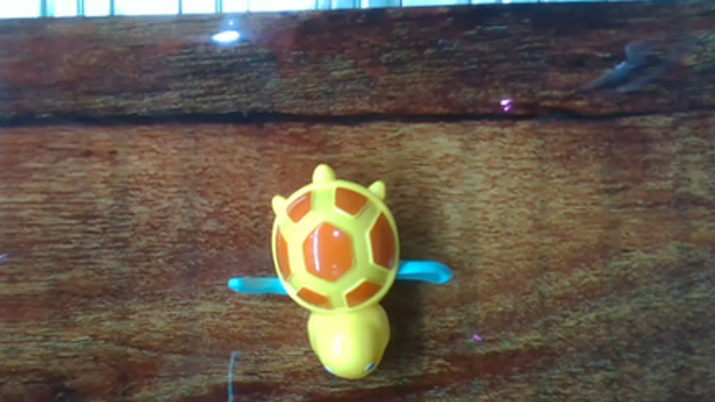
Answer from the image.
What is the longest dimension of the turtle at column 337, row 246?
About 0.104 m.
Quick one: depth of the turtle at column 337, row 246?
Estimated at 0.368 m.
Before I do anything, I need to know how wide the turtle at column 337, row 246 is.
About 0.061 m across.
